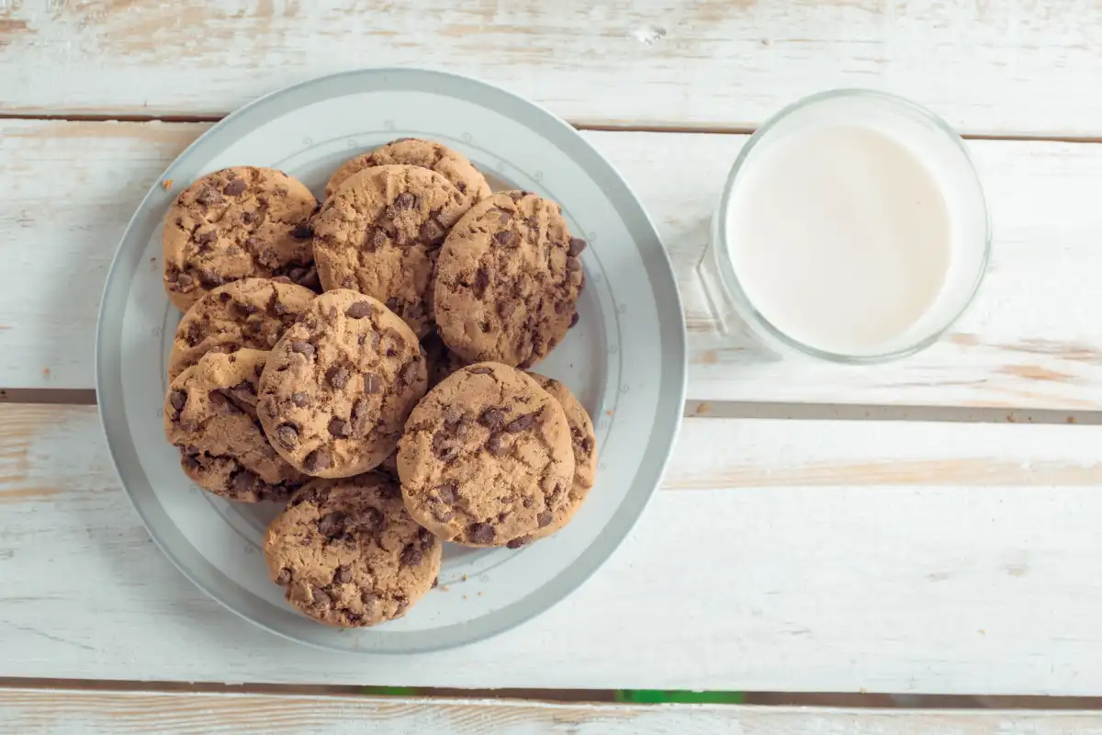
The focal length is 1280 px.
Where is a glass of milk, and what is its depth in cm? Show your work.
Position in the image: (848, 231)
Opposite edges: (715, 312), (966, 158)
Apparent size = √((966 − 715)² + (312 − 158)²) = 294 px
Physical size ≈ 10.2 cm
Depth = focal length × physical size ÷ apparent size = 1280 × 10.2 ÷ 294 = 44.4 cm
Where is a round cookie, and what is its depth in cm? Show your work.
Position in the image: (341, 386)
Opposite edges: (305, 471), (374, 299)
Apparent size = √((374 − 305)² + (471 − 299)²) = 185 px
Physical size ≈ 6.1 cm
Depth = focal length × physical size ÷ apparent size = 1280 × 6.1 ÷ 185 = 42.2 cm
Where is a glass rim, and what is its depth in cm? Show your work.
Position in the image: (740, 291)
Opposite edges: (770, 333), (927, 110)
Apparent size = √((927 − 770)² + (333 − 110)²) = 273 px
Physical size ≈ 9.2 cm
Depth = focal length × physical size ÷ apparent size = 1280 × 9.2 ÷ 273 = 43.1 cm
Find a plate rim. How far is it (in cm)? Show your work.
Position in the image: (650, 451)
Opposite edges: (95, 358), (685, 380)
Apparent size = √((685 − 95)² + (380 − 358)²) = 590 px
Physical size ≈ 21.6 cm
Depth = focal length × physical size ÷ apparent size = 1280 × 21.6 ÷ 590 = 46.9 cm
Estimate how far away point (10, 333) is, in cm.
49.6
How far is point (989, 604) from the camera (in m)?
0.499
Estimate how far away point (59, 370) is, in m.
0.496
